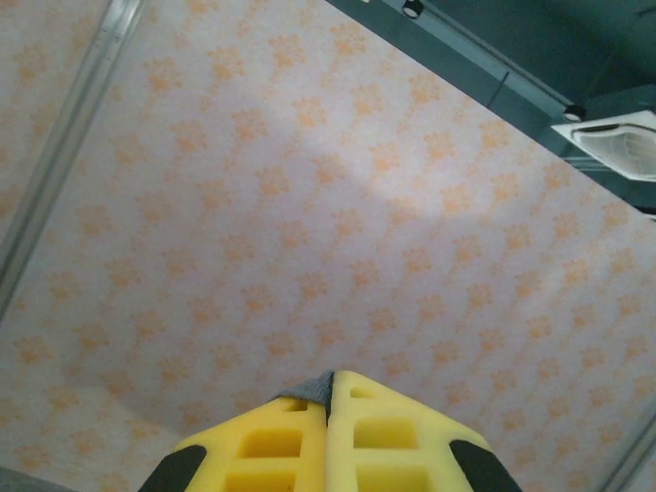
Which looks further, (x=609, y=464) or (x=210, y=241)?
(x=609, y=464)

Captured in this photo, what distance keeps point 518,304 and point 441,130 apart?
35.5 cm

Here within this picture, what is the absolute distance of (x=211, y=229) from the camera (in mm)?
650

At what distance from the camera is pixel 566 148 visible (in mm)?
3932

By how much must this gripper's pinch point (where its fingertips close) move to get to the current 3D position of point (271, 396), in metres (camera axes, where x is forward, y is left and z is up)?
(0.633, 0.095, -0.235)

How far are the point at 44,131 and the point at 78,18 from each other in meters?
0.154

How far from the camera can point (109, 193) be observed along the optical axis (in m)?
0.619

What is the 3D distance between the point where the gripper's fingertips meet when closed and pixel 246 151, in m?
0.580

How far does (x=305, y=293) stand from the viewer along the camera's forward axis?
2.274ft

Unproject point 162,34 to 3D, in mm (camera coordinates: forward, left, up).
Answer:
(579, 232, 308)

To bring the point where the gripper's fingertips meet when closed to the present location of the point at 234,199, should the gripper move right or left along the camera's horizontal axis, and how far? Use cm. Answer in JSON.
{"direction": "left", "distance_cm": 14.3}

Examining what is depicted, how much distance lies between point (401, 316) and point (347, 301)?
0.337 ft

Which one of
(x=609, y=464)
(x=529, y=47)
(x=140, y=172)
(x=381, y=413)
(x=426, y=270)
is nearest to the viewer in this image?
(x=381, y=413)

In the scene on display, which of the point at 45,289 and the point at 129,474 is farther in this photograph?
the point at 129,474

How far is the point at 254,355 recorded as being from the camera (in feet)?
2.318

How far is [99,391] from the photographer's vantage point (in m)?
0.686

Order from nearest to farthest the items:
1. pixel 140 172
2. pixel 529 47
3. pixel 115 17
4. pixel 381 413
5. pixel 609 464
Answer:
pixel 381 413, pixel 115 17, pixel 140 172, pixel 609 464, pixel 529 47

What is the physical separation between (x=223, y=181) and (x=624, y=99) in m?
3.491

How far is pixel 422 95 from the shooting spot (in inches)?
25.30

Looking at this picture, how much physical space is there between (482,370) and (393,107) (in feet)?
1.689

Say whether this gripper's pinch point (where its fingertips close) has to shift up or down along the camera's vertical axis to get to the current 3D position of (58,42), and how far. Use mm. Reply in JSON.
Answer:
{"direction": "up", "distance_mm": 278}

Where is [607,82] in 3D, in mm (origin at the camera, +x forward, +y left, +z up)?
(3468, -2470, 1430)

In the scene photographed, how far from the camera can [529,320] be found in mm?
758

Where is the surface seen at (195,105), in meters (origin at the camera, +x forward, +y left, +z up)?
(0.606, 0.193, 0.214)

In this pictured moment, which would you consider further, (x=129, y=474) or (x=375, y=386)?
(x=129, y=474)

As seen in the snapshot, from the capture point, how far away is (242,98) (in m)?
0.612

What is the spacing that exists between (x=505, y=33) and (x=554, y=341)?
3436 millimetres
